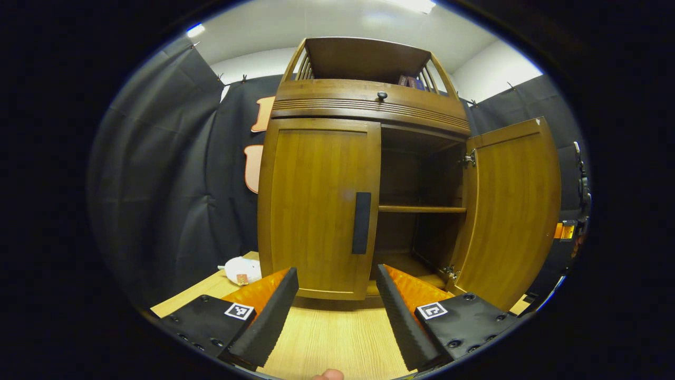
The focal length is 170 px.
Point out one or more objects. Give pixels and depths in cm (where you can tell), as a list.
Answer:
- wooden shoe cabinet [369, 105]: 37.6 cm
- table [337, 338]
- small white soft toy [241, 270]: 46.4 cm
- dark vertical handle [361, 222]: 34.7 cm

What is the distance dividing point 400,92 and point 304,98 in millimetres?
270

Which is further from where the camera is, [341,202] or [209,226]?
[209,226]

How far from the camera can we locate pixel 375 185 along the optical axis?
1.258 feet

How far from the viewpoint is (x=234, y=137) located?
2.932ft

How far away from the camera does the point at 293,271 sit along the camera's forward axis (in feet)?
0.45

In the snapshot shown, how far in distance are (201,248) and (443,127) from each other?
127.1 cm

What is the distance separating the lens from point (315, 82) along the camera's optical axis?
0.39 m

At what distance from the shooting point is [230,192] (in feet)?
2.97

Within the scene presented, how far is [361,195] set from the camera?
13.55 inches

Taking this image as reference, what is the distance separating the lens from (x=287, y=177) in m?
0.38

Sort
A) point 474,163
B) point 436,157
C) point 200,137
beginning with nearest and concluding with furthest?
point 474,163 → point 436,157 → point 200,137

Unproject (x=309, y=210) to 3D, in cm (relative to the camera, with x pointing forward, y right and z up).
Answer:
(38.3, -6.2, -4.6)

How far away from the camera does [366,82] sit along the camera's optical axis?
382mm

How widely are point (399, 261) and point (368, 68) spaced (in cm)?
110.5

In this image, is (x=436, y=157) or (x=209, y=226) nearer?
(x=436, y=157)

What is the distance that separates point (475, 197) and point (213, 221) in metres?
1.21

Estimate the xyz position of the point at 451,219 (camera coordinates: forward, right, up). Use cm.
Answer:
(45.0, 37.3, -9.7)
